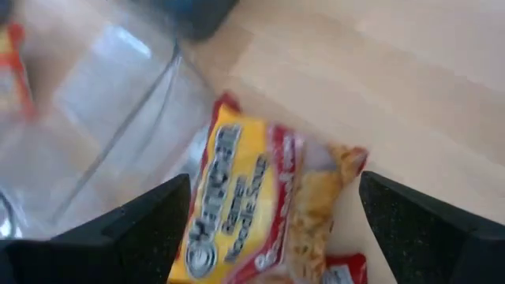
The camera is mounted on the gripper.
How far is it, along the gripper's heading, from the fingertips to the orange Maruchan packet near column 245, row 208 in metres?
The remaining forward travel before the fingers are even with the orange Maruchan packet near column 245, row 208 is 0.036 meters.
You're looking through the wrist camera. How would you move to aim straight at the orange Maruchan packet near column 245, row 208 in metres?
The alignment correction needed for the orange Maruchan packet near column 245, row 208 in the end effector's frame is 0.015 meters to the left and 0.038 meters down.
